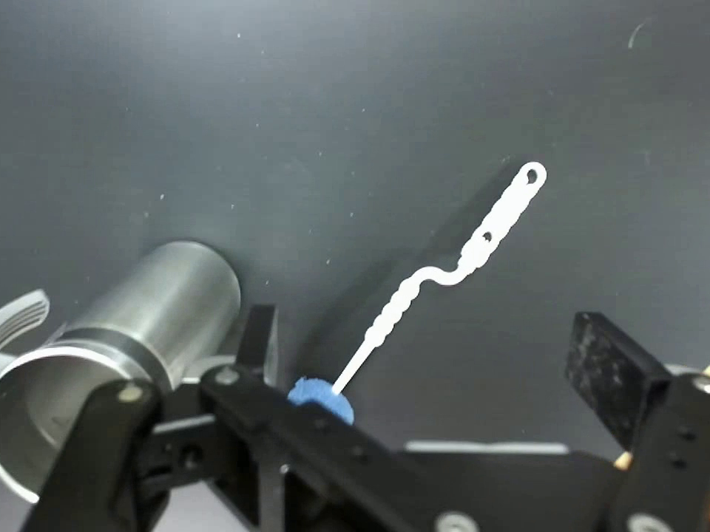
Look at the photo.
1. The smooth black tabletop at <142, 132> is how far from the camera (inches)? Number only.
17.5
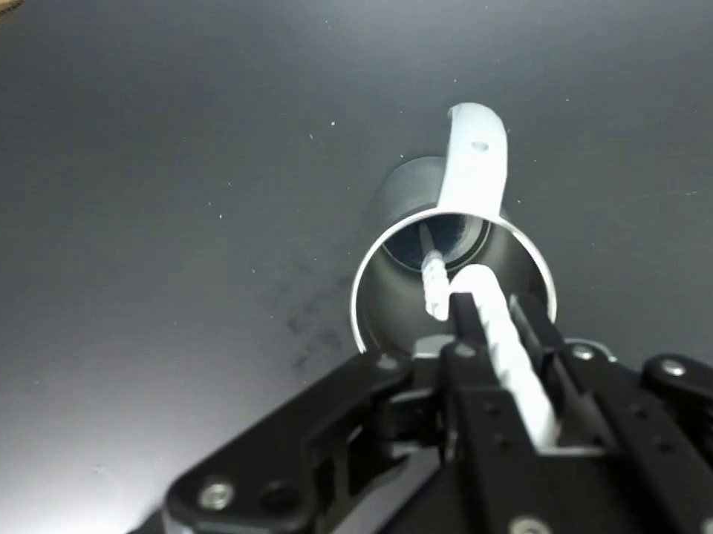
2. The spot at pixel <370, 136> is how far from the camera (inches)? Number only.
17.2
